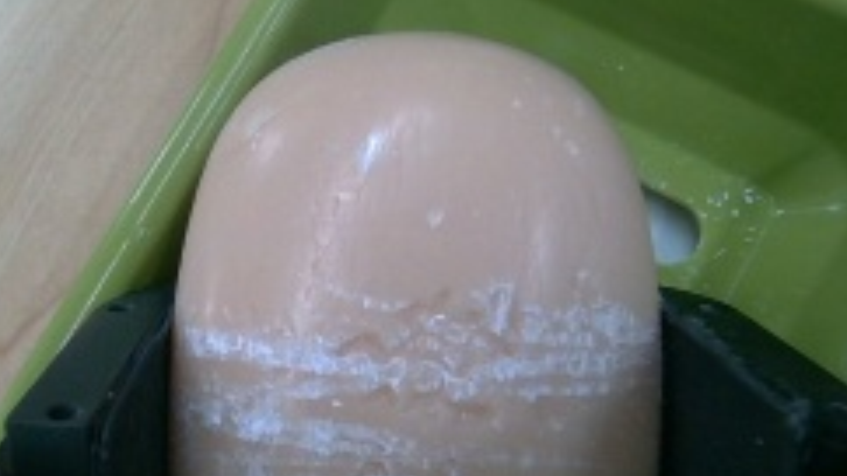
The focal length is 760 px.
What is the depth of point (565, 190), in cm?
7.5
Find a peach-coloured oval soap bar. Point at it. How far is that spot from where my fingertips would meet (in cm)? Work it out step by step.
Where the fingertips would meet: pixel (397, 342), depth ≈ 11.2 cm
Peach-coloured oval soap bar: pixel (418, 302), depth ≈ 7.1 cm
Ahead = object depth - fingertip depth = 7.1 - 11.2 = -4.1 cm
Right of the fingertips ≈ -0.2 cm
Down from the fingertips ≈ -0.4 cm
Straight-line distance = √(ahead² + right² + down²) = √((-4.1)² + (-0.2)² + (-0.4)²) = 4.1 cm
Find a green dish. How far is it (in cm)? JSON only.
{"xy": [820, 106], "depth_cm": 9.9}
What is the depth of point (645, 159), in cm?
11.8
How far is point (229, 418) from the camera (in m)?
0.075
